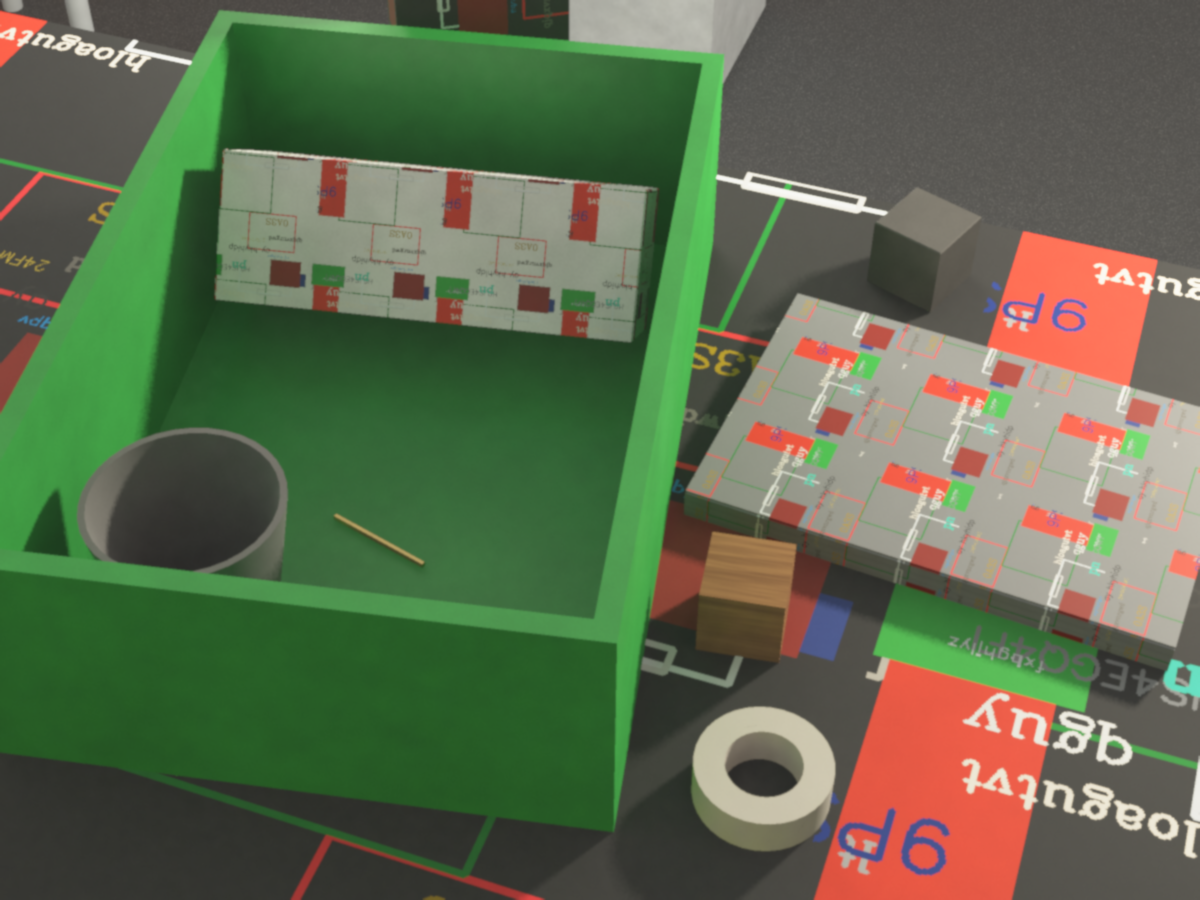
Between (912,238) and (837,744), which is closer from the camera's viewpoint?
(837,744)

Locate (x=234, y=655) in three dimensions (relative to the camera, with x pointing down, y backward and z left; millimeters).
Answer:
(77, -699, 138)

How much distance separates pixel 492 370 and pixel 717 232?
16.5 centimetres

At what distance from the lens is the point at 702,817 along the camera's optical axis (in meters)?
0.75

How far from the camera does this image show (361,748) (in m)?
0.73

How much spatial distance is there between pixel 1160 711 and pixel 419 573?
328 millimetres

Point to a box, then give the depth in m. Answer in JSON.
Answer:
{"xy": [436, 244], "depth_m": 0.891}

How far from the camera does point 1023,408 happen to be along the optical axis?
2.946ft

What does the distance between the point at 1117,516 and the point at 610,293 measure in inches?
10.11

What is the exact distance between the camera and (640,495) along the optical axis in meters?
0.71

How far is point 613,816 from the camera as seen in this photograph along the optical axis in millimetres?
738

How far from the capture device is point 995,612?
2.706ft

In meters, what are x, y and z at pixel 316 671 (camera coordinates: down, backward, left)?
(0.083, -0.699, 0.107)

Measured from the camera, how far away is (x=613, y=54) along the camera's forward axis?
36.42 inches

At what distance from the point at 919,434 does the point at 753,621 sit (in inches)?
5.96

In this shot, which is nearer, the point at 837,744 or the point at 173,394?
the point at 837,744

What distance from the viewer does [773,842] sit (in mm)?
736

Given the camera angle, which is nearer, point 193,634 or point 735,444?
point 193,634
